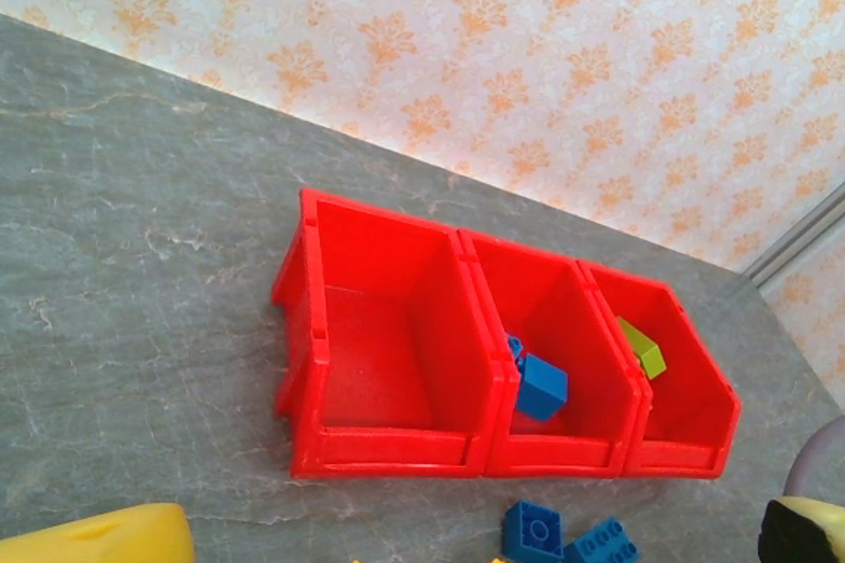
Operator: Zoomed in at the top of this image and scrolling down, which of the blue brick near (541, 394) or the blue lego near (600, 553) comes into view first?
Robot: The blue brick.
Operator: Splitting the image down the middle and listing items per half, on which half's list, left or right, does the blue lego near (600, 553) not appear?
Robot: Left.
